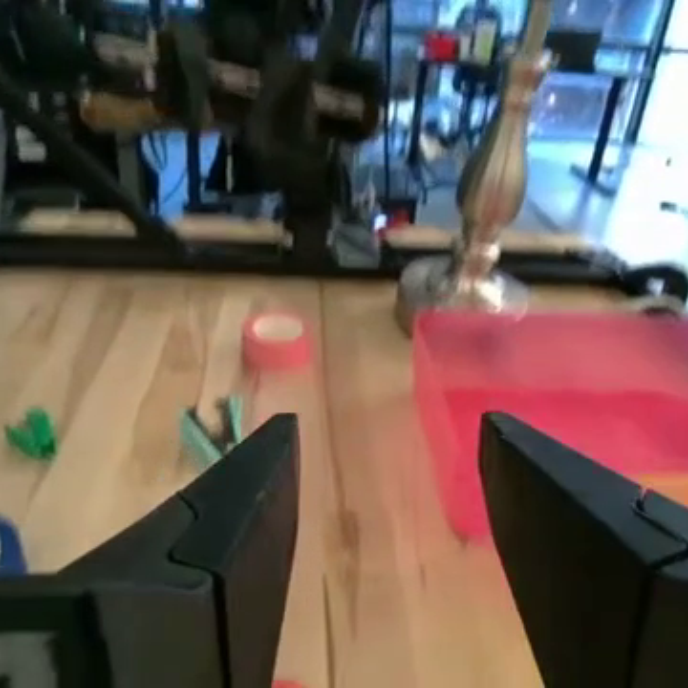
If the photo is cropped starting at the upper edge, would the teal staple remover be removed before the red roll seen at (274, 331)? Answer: no
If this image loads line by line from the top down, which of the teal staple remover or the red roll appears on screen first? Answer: the red roll
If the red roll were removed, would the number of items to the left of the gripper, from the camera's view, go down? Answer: yes
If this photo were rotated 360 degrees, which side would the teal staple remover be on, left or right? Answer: left
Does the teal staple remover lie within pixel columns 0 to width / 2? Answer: yes
